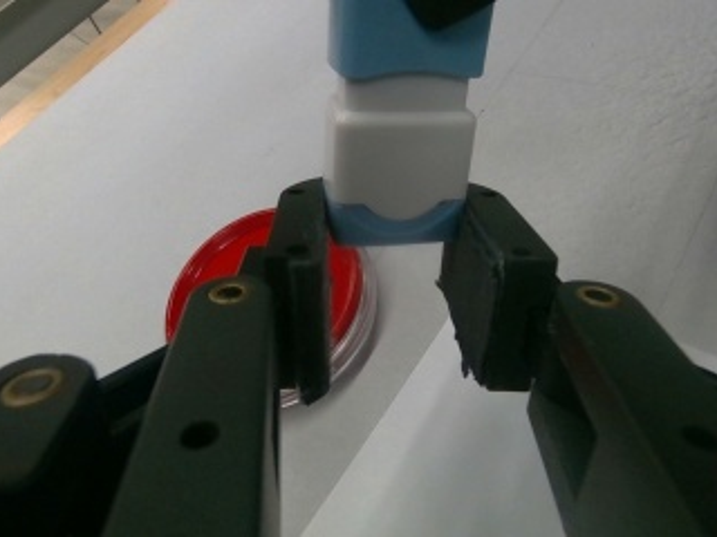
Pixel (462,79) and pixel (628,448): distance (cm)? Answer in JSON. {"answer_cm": 7.0}
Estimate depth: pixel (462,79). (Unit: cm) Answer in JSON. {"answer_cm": 9.5}
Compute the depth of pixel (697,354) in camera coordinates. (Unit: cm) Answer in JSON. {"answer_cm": 13.7}
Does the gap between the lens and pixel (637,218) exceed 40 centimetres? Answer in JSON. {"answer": false}
